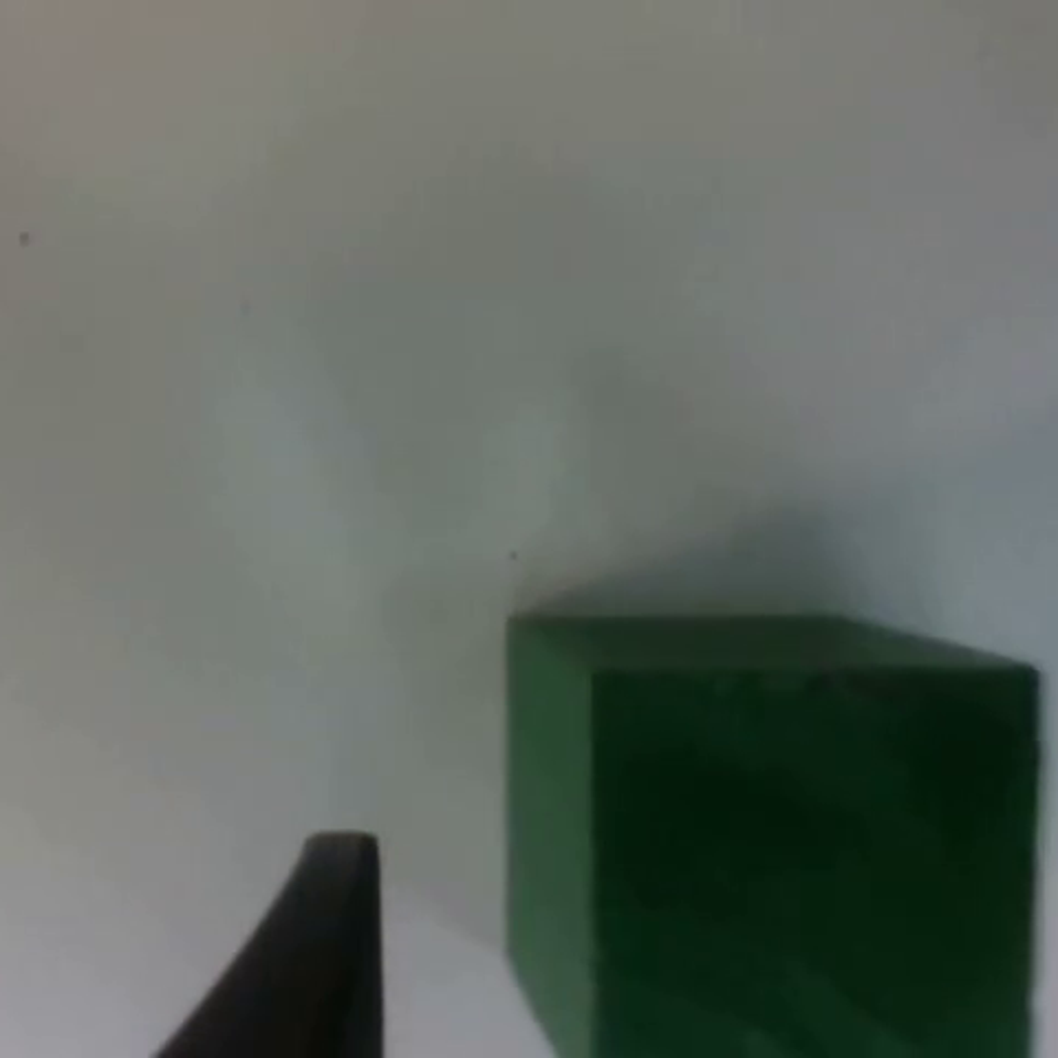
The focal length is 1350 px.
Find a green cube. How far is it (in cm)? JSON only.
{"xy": [776, 829], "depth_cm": 14.1}
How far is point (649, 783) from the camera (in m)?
0.14
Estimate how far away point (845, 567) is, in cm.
19.2
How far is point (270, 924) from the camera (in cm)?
9.7
